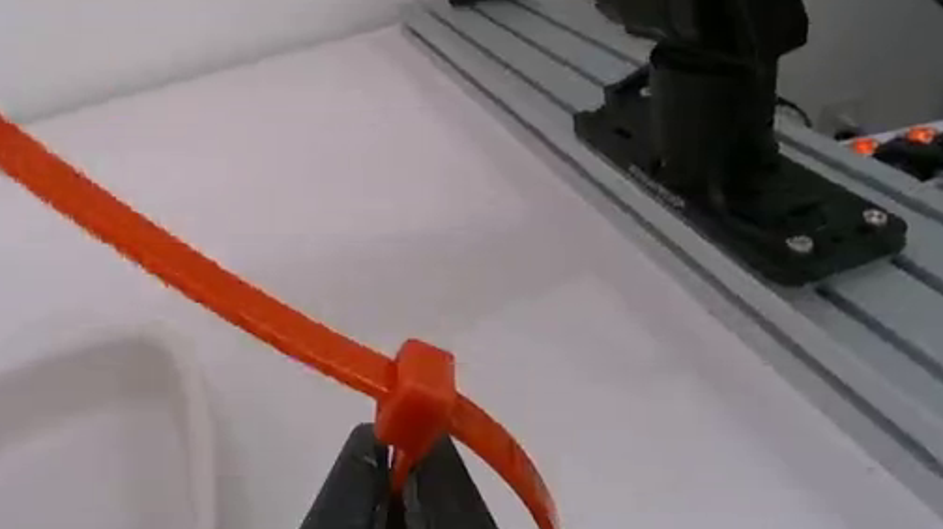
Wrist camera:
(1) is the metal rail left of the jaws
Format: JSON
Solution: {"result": false}
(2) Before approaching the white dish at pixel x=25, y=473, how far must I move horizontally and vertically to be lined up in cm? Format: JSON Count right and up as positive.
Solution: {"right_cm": -17.8, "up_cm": -20.3}
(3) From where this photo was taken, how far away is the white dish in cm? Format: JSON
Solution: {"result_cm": 34.8}
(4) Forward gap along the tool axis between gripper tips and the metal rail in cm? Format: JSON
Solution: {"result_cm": 18.3}
